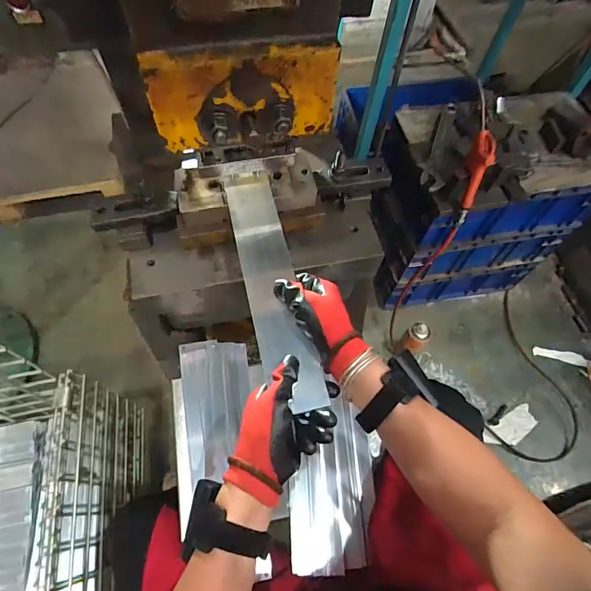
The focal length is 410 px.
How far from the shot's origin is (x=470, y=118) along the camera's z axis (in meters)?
1.013

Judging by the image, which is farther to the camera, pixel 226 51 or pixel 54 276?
pixel 54 276

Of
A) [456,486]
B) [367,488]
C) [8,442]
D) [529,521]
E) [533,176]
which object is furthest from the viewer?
[8,442]

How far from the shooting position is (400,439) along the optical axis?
40.0 centimetres

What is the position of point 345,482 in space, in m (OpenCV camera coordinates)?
(0.072, 0.268, 0.580)

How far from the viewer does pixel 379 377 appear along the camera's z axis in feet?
1.346

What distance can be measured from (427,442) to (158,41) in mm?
415

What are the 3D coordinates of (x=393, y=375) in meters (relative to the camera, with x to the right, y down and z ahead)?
(0.100, 0.082, 0.414)

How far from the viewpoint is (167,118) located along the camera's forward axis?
372mm

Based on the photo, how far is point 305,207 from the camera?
58.6cm

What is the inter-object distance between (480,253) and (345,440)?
2.575ft

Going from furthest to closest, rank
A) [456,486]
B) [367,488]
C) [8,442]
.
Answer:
1. [8,442]
2. [367,488]
3. [456,486]

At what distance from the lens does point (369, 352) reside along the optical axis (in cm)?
42.1

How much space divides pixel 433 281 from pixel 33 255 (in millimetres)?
1309

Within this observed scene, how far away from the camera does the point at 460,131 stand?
3.345ft

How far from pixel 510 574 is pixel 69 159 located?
1.574 metres

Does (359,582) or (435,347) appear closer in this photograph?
(359,582)

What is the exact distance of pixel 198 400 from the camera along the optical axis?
2.038 feet

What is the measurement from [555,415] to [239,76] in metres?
1.321

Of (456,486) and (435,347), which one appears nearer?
(456,486)

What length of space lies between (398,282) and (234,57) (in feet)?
3.099

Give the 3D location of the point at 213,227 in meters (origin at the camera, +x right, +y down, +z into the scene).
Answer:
(-0.115, -0.095, 0.567)

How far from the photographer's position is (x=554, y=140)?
999mm
